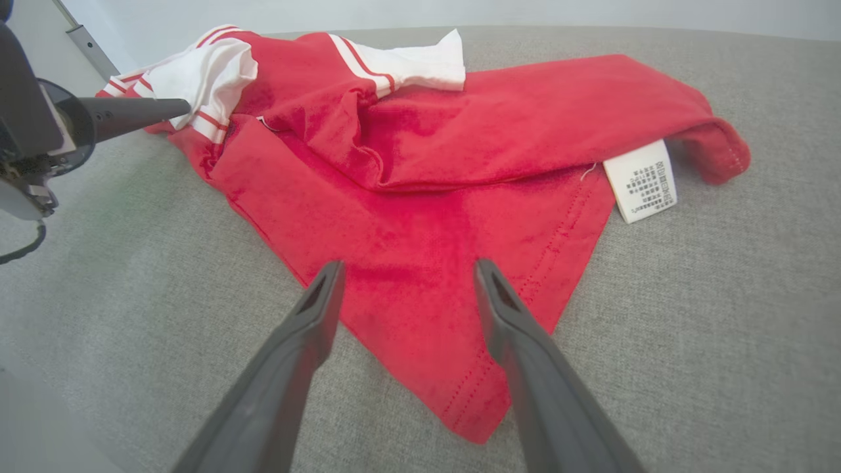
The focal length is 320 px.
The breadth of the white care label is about 3 cm.
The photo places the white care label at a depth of 14 cm.
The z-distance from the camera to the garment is 16 cm.
